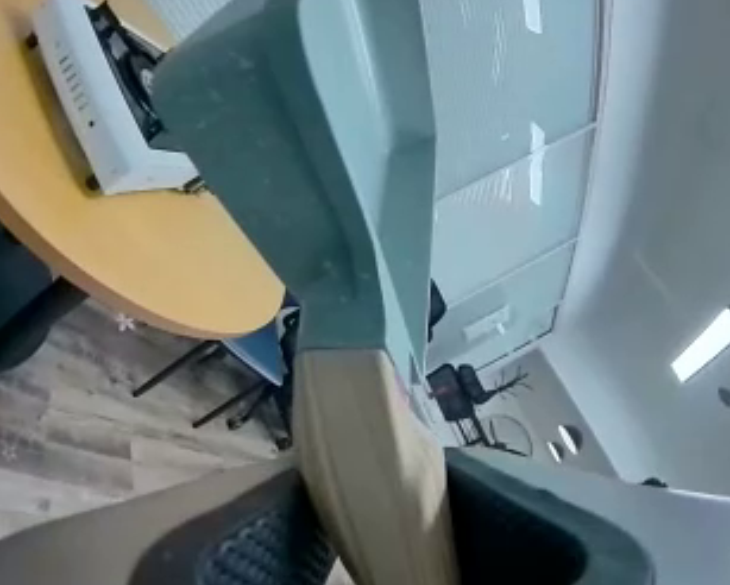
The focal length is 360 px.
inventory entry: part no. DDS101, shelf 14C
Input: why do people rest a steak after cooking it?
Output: resting lets the juices settle back into the meat so less runs out when you cut it.
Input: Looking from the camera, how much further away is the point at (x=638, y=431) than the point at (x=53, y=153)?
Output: 291.9 cm.
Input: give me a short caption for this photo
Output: tilted gripper view of an office
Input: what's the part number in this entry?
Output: DDS101
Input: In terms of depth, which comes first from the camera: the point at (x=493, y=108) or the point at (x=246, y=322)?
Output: The point at (x=246, y=322).
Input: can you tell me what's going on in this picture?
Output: it's a tilted close-up of a teal and tan object in front of the camera, with an office-like room behind it that has a wooden table, chairs and glass panels.
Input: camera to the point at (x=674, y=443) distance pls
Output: 288.5 cm.
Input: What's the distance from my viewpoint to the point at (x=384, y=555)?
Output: 7.7 cm.
